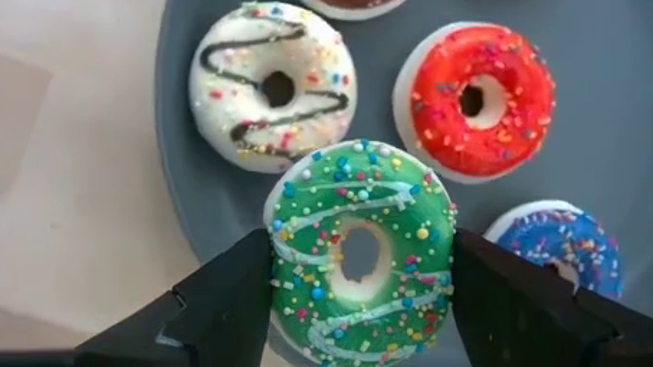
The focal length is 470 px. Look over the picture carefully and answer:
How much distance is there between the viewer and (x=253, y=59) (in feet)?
0.435

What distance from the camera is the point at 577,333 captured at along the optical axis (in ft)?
0.204

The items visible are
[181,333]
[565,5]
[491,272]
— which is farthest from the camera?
[565,5]

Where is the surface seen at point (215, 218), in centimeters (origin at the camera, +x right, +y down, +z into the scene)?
(-3.3, 1.0, 14.0)

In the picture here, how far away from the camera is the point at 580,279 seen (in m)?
0.154

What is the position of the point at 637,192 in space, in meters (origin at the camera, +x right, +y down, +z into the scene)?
(0.109, 0.003, 0.164)

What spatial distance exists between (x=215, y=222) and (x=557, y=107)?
12.0 centimetres

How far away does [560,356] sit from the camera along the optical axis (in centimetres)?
6.5

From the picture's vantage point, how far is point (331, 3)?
13.6 centimetres

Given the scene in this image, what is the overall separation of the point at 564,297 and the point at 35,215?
148 mm

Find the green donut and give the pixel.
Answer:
(360, 254)

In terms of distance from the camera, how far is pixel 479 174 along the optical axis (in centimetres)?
14.6

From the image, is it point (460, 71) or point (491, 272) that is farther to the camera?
point (460, 71)

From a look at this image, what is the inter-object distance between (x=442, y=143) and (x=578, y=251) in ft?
0.190

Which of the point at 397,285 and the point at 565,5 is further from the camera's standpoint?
the point at 565,5

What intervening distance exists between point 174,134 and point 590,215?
0.461ft

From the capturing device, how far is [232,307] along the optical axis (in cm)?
7.2

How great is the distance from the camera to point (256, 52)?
0.132 m
